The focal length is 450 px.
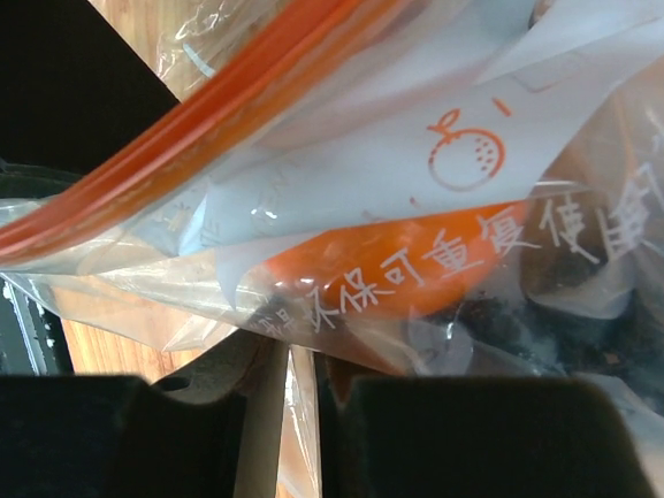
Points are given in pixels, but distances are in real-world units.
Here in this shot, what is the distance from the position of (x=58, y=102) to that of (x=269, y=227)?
50mm

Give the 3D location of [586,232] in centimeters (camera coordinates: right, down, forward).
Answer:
(6.4, -0.4, 11.4)

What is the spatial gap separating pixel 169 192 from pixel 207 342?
12.7 centimetres

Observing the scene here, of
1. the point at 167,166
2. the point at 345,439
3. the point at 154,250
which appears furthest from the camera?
the point at 154,250

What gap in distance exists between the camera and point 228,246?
9.8cm

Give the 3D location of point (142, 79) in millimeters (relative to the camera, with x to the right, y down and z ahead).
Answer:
(-49, -43, 112)

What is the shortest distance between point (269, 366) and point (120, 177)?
51 millimetres

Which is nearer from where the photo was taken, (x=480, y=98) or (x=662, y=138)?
(x=480, y=98)

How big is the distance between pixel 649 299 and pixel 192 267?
0.115 meters

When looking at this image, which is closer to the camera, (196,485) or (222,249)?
(196,485)

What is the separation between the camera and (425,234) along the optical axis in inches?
3.72

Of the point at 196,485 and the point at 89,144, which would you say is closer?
the point at 196,485

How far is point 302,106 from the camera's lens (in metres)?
0.084

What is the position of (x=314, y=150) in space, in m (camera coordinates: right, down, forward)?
(-0.003, -0.019, 0.087)

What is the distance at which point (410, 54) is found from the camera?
0.083 metres

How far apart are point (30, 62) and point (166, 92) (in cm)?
3.5

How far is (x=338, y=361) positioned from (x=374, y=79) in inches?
2.15

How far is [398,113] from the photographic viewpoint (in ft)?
0.276

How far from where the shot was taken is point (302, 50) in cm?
7.6

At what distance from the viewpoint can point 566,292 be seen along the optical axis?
0.386 ft

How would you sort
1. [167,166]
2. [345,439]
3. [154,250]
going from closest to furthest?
[345,439] → [167,166] → [154,250]

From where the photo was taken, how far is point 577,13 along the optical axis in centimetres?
8.5

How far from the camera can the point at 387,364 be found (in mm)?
91
